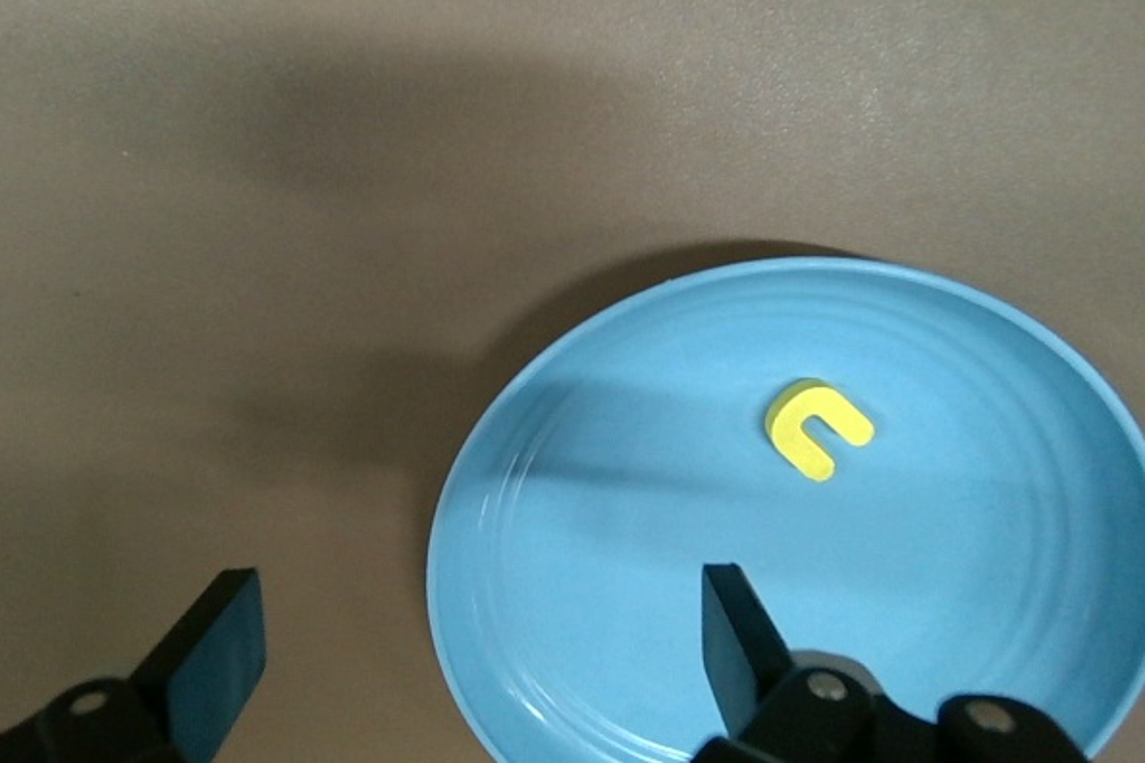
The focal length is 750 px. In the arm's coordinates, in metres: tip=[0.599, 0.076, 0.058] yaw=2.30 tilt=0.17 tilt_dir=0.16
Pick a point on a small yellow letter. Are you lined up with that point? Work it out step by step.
Small yellow letter: pixel (791, 422)
Spot straight below the gripper: (508, 468)
Gap right in the picture ≈ 0.078 m
Gap up in the picture ≈ 0.016 m
Picture right, in the arm's axes = (cos(yaw), sin(yaw)) = (cos(2.30), sin(2.30)) = (-0.666, 0.746)
Picture up, in the arm's axes = (-sin(yaw), cos(yaw)) = (-0.746, -0.666)
Move = gap right × picture right + gap up × picture up = 0.078 × (-0.666, 0.746) + 0.016 × (-0.746, -0.666) = (-0.064, 0.048) m
Goal = tip + move = (0.599, 0.076) + (-0.064, 0.048) = (0.535, 0.124) m
Length of the move = √((-0.064)² + 0.048²) = 0.080 m
Lined up (within 0.02 m)? 0.080 ≥ 0.02, so no
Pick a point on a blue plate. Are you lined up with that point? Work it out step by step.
Blue plate: pixel (681, 569)
Spot straight below the gripper: (508, 468)
Gap right in the picture ≈ 0.052 m
Gap up in the picture ≈ -0.037 m
Picture right, in the arm's axes = (cos(yaw), sin(yaw)) = (cos(2.30), sin(2.30)) = (-0.666, 0.746)
Picture up, in the arm's axes = (-sin(yaw), cos(yaw)) = (-0.746, -0.666)
Move = gap right × picture right + gap up × picture up = 0.052 × (-0.666, 0.746) + (-0.037) × (-0.746, -0.666) = (-0.007, 0.063) m
Goal = tip + move = (0.599, 0.076) + (-0.007, 0.063) = (0.592, 0.139) m
Length of the move = √((-0.007)² + 0.063²) = 0.063 m
Lined up (within 0.02 m)? 0.063 ≥ 0.02, so no
